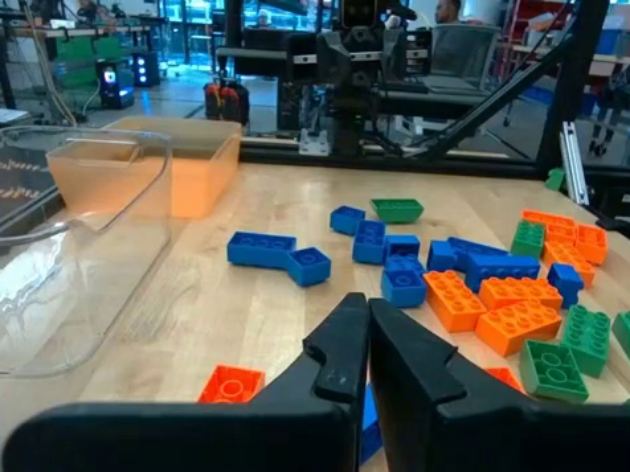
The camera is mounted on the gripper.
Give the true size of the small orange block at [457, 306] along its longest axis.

66 millimeters

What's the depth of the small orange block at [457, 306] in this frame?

357 millimeters

